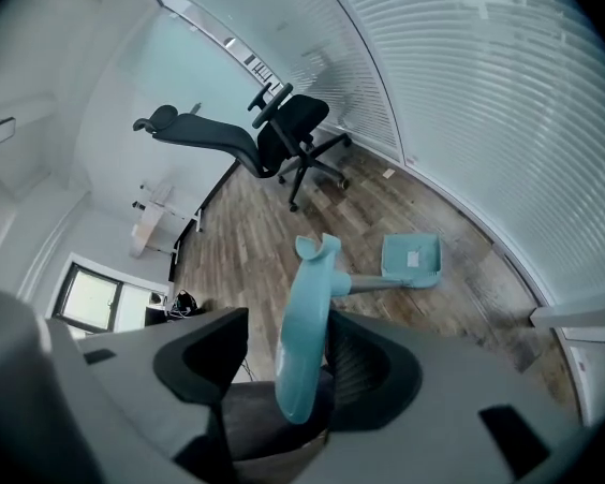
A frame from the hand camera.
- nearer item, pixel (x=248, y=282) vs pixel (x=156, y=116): Pixel (x=156, y=116).
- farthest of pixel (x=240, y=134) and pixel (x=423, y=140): Pixel (x=240, y=134).
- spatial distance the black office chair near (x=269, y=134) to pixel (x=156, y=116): 71.4 cm.
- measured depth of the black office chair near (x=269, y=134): 88.9 cm.
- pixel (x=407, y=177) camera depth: 75.9 cm.
